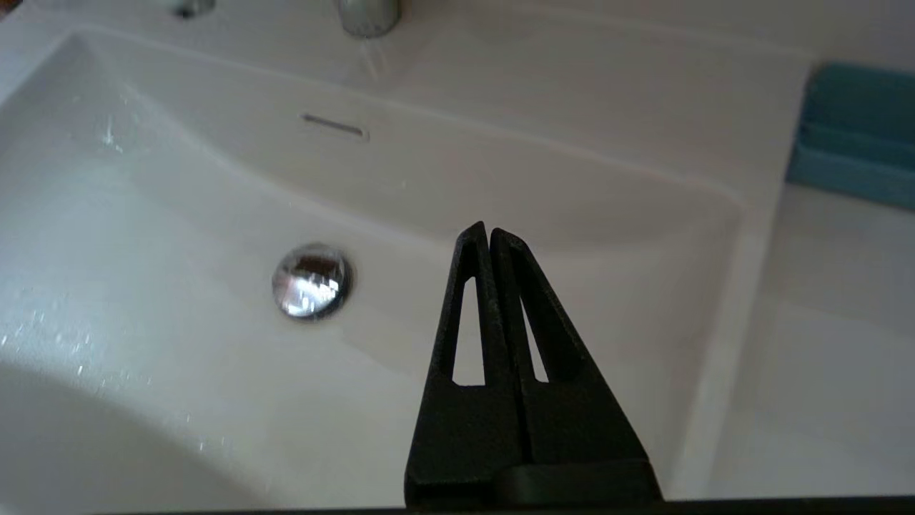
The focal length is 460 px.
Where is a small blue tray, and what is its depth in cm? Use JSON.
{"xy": [853, 159], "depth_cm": 26.2}
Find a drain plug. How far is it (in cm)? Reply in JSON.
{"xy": [312, 276], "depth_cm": 39.3}
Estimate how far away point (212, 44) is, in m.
0.41
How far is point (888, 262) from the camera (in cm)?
26.5
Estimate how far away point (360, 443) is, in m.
0.33
